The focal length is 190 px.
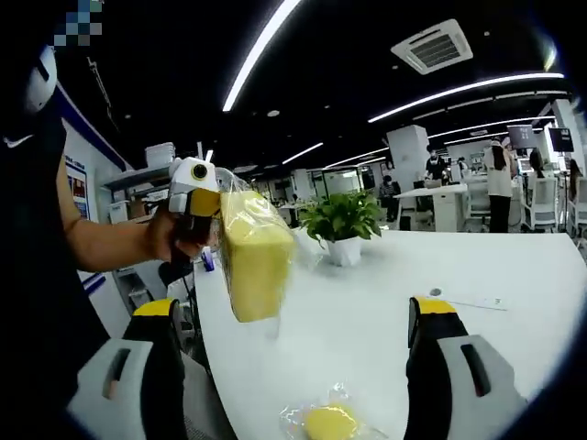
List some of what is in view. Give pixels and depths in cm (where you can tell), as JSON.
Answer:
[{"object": "white counter", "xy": [385, 321], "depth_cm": 39.9}, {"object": "potted plant", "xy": [344, 223], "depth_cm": 73.7}, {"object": "clear bag", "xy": [254, 257]}, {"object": "clear wrapper", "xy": [330, 423]}]

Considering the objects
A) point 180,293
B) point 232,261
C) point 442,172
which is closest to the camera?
point 232,261

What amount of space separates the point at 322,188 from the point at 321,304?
17.073 ft

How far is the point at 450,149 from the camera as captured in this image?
4511 mm

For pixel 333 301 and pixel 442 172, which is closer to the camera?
pixel 333 301

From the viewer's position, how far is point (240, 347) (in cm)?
40.9

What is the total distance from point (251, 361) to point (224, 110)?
3127mm

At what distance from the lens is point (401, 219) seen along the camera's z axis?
3.438 meters

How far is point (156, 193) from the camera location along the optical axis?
6.016 feet

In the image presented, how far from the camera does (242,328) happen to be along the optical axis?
49.9 cm

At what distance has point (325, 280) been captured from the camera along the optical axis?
73.5 cm

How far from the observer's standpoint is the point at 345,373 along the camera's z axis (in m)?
0.276

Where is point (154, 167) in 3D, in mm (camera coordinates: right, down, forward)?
(-1682, -591, 1824)

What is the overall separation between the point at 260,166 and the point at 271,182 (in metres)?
0.607

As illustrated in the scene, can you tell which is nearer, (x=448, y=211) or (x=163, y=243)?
(x=163, y=243)

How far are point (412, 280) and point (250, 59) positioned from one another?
7.769 ft

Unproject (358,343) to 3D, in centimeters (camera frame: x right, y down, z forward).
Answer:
(14.4, 29.0, 35.5)

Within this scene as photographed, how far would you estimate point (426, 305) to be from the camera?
0.078 m
